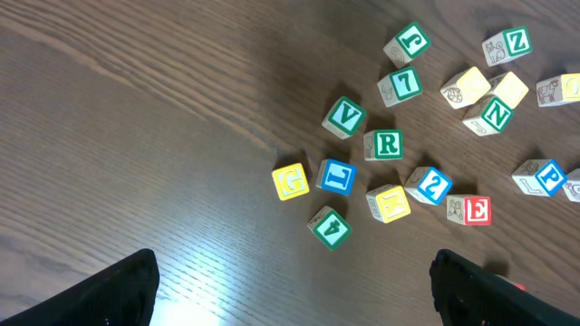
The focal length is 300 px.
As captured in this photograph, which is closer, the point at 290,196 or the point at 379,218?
the point at 290,196

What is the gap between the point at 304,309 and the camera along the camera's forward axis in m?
0.313

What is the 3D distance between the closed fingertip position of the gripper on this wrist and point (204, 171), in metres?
0.230

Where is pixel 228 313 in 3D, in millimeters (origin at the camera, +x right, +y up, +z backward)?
(-66, -157, -305)

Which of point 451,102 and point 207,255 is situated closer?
point 207,255

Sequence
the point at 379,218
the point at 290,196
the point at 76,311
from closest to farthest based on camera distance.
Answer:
the point at 76,311, the point at 290,196, the point at 379,218

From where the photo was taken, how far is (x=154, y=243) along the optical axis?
0.299m

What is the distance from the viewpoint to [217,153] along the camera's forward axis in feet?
1.008

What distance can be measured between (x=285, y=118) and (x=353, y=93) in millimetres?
81

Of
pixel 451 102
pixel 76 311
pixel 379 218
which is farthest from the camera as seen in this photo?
pixel 451 102

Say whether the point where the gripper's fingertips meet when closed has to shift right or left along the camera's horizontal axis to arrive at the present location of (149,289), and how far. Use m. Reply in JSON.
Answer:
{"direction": "left", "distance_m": 0.043}

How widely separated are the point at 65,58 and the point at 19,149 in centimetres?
10.1

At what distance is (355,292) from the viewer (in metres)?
0.319

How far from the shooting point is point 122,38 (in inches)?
11.83

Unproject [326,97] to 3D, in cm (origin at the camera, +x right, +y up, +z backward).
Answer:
(3.8, 7.2, -32.1)

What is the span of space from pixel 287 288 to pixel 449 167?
0.225 m

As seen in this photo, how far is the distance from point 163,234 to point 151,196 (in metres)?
0.041

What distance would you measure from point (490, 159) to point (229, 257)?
31.5 cm

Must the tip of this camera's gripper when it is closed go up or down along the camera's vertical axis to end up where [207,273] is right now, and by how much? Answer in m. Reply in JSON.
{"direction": "down", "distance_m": 0.080}

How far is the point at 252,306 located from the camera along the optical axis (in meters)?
0.307

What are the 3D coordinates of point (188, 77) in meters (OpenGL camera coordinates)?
(-0.108, 0.090, -0.306)

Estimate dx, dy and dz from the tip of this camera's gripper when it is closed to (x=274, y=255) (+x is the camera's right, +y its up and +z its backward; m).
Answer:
(-0.018, -0.064, -0.216)

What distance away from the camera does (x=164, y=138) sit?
0.991 ft

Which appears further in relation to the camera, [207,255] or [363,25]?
[363,25]

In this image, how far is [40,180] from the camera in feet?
0.947

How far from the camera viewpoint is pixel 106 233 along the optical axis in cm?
29.4

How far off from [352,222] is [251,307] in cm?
13.9
